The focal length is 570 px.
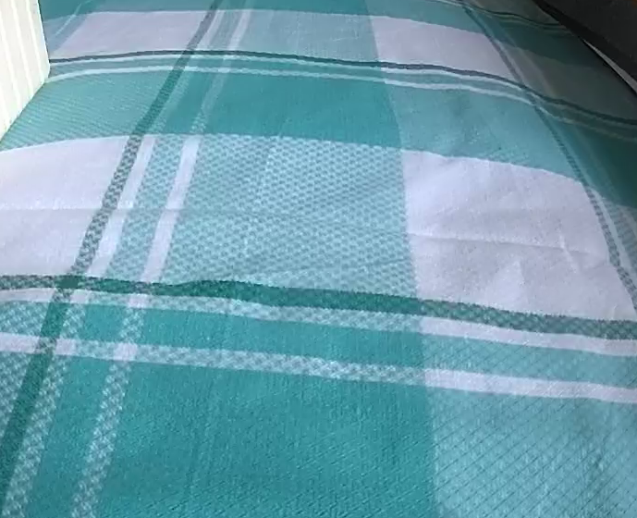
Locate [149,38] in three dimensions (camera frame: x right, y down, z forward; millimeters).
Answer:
(-90, -129, 296)

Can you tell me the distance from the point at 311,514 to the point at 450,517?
0.101 ft

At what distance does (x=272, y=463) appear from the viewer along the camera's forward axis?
0.117 m

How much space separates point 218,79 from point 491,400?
0.621 ft

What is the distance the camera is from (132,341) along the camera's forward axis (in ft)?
0.453

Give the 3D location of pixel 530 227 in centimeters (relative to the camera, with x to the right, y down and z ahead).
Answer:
(7.5, -1.4, 19.3)

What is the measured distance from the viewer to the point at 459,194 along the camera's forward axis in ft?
0.658

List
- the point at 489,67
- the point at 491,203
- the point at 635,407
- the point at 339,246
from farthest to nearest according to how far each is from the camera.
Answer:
1. the point at 489,67
2. the point at 491,203
3. the point at 339,246
4. the point at 635,407

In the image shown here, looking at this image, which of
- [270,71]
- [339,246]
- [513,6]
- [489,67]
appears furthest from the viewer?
[513,6]

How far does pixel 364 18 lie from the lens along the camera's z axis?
341 millimetres

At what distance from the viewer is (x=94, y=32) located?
0.305 m

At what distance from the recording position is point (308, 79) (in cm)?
26.0

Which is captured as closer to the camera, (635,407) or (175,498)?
(175,498)

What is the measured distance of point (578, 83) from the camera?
31.5 centimetres

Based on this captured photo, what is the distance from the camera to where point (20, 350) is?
132 mm

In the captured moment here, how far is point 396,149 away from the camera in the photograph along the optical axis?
21.9cm

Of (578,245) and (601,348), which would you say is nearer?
(601,348)

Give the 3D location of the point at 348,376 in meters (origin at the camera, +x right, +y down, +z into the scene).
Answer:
(0.007, 0.029, 0.137)

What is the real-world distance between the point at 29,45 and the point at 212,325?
0.179m

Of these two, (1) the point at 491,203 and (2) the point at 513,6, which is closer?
(1) the point at 491,203

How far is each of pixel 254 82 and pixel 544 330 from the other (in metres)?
0.167

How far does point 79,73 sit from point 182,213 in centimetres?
13.7

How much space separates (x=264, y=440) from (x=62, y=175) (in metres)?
0.129
